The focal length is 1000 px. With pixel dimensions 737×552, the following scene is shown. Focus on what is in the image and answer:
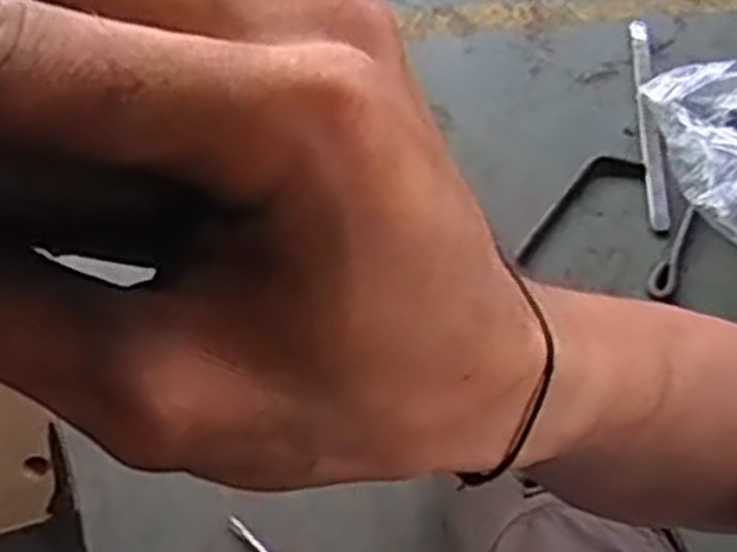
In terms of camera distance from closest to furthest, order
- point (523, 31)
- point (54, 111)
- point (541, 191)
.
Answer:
1. point (54, 111)
2. point (541, 191)
3. point (523, 31)

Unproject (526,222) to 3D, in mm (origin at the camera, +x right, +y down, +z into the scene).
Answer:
(172, -58, 1073)

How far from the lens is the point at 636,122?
1119 mm

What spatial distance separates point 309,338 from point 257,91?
3.8 centimetres

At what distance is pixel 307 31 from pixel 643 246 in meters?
0.95

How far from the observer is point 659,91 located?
1114mm

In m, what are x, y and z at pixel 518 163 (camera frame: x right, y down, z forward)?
(0.168, -0.126, 1.106)

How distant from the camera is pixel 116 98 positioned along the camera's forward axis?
0.427ft

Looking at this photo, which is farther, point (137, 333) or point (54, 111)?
point (137, 333)

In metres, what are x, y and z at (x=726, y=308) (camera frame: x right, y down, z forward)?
(0.374, 0.034, 1.026)

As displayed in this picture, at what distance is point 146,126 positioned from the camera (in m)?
0.13

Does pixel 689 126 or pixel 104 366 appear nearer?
pixel 104 366

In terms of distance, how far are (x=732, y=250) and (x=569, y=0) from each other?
0.39 m

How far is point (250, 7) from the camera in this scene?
151mm

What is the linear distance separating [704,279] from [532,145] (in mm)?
244

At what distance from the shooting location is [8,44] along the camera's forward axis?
127 mm

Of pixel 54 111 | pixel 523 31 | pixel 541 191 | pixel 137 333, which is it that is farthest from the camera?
pixel 523 31

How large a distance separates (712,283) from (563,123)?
9.89 inches

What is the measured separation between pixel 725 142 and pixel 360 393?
99.6 cm

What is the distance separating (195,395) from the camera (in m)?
0.15

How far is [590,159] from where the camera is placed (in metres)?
1.11

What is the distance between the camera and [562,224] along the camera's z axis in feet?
3.46

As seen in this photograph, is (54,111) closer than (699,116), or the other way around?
(54,111)
